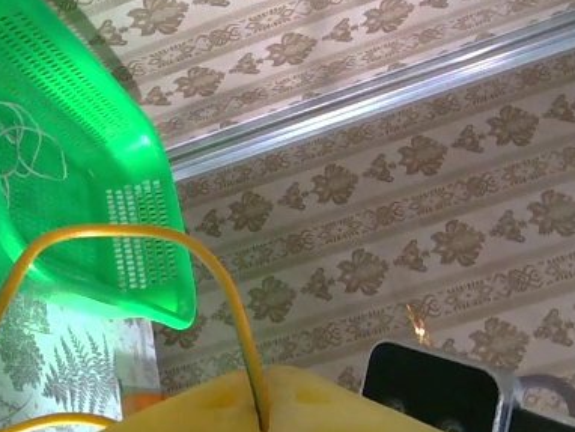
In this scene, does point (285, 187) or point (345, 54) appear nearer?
point (345, 54)

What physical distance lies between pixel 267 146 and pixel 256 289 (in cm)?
22.6

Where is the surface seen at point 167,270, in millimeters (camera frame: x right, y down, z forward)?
(-142, 64, 692)

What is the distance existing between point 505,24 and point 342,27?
0.259 metres

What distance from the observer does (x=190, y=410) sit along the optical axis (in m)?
0.077

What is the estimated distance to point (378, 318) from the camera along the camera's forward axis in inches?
31.69

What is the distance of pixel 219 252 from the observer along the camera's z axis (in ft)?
2.905

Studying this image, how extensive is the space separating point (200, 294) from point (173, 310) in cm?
21.1

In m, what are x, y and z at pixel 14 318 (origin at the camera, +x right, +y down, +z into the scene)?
(-0.234, 0.088, 0.493)

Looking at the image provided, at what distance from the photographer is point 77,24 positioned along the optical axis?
65.5cm

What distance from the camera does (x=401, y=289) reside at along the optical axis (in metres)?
0.813

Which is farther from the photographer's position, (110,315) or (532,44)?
(532,44)

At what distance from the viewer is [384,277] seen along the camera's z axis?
823 millimetres

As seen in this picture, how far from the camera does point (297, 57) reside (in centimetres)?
80.9

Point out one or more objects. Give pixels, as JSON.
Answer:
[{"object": "yellow cable", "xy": [95, 231]}]

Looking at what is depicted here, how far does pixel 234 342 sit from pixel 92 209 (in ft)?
0.912

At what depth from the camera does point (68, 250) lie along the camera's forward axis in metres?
0.614

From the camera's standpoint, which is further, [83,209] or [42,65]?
[83,209]
